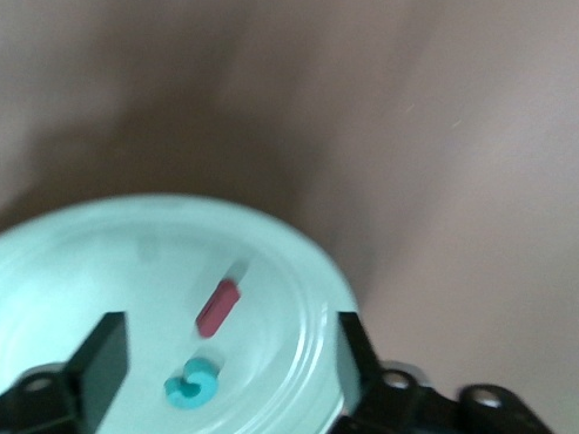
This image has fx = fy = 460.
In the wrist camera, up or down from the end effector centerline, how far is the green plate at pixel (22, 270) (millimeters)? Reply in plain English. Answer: 18mm up.
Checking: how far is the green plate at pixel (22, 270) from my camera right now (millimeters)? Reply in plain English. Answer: Approximately 173mm.
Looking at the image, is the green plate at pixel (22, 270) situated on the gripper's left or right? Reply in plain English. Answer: I'd say left.
